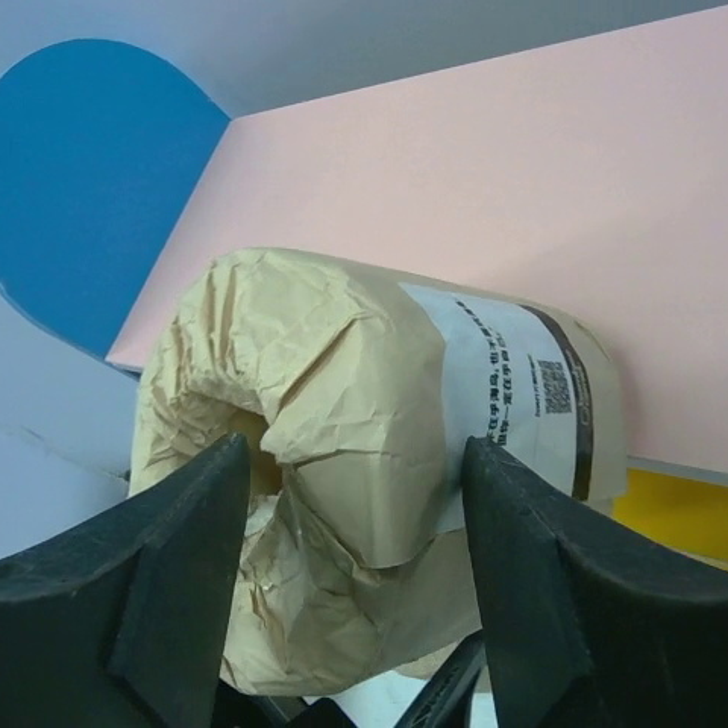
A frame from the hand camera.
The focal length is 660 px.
[request] Measure the gap from the fingertips to the brown-wrapped roll at [335, 410]. Answer in cm. Tell me briefly.
[reply] Roughly 2.5cm.
